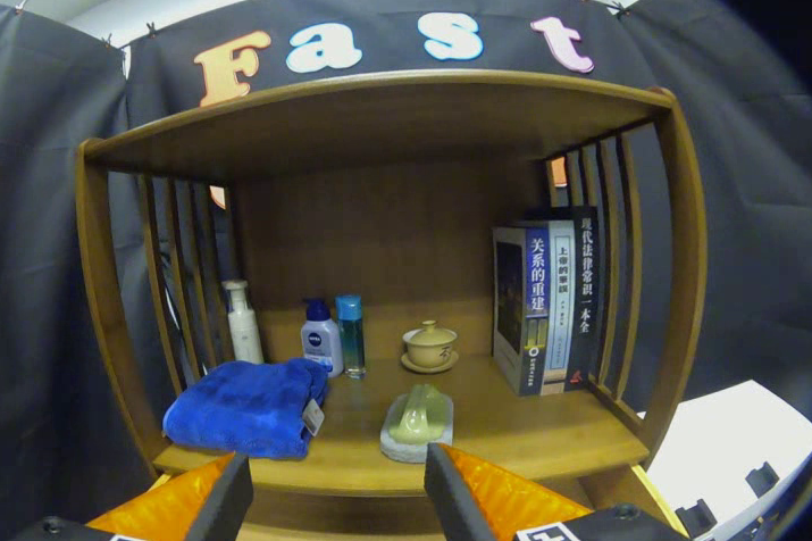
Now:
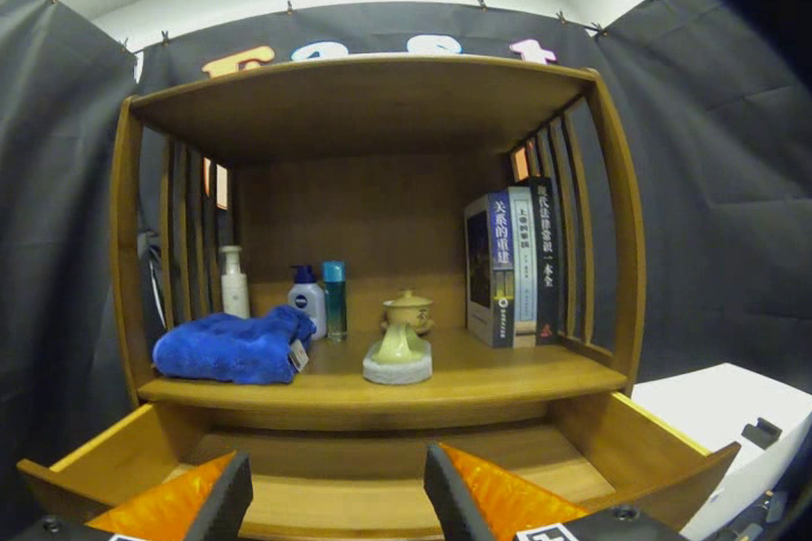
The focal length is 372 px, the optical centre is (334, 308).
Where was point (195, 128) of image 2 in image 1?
[179, 162]
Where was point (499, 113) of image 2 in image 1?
[538, 129]
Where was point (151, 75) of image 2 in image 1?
[141, 70]
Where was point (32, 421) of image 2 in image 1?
[56, 447]
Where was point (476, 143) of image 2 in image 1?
[506, 152]
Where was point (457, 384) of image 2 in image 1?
hidden
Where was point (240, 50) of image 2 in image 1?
[234, 37]
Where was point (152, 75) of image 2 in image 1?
[142, 70]
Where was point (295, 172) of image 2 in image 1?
[301, 187]
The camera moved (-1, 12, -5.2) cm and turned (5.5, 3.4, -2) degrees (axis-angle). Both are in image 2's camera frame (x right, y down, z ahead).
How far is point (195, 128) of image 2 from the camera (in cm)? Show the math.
Match in image 1: (179, 162)
Lens distortion: too large to triangulate
Depth ≈ 44.4 cm
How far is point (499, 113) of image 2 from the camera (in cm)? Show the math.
Match in image 1: (538, 129)
Lens distortion: too large to triangulate
Depth ≈ 41.8 cm
